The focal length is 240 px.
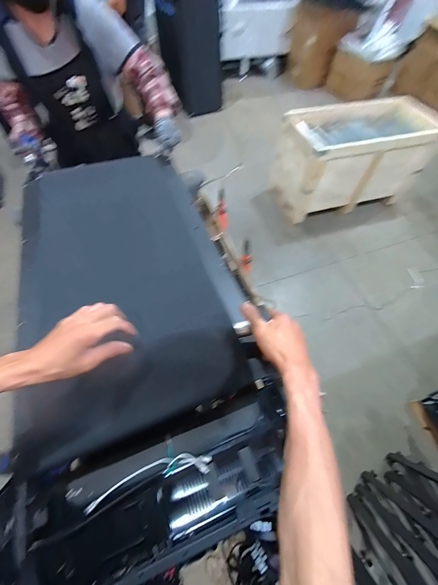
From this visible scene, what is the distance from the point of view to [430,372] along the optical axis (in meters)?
1.499

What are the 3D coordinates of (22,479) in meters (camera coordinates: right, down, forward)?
(-0.319, 0.303, 0.395)

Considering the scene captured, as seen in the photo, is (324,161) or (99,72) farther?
(324,161)

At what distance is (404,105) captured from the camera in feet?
6.103

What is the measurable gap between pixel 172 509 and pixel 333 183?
2030 mm

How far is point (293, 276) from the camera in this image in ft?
5.593

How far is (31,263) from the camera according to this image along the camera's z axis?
870 millimetres

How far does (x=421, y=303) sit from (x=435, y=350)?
14.74 inches

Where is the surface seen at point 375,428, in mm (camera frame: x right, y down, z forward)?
(831, 719, 1290)

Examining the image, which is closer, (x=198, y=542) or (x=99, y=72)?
(x=198, y=542)

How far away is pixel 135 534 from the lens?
0.399 metres

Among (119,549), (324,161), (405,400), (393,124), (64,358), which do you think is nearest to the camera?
(64,358)

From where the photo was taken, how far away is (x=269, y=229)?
210.5 cm

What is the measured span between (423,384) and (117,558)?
1.749 m

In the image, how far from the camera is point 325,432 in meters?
0.310

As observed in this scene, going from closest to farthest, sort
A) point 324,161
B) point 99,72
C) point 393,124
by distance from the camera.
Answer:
point 99,72 → point 324,161 → point 393,124

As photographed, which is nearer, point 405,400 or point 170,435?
point 170,435

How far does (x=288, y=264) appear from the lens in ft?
5.726

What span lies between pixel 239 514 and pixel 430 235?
243.8 centimetres

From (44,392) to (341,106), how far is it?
8.244 feet

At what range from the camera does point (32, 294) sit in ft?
2.945

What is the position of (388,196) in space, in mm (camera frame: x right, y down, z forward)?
(1420, -805, 2039)

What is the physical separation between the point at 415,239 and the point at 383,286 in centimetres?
56.1
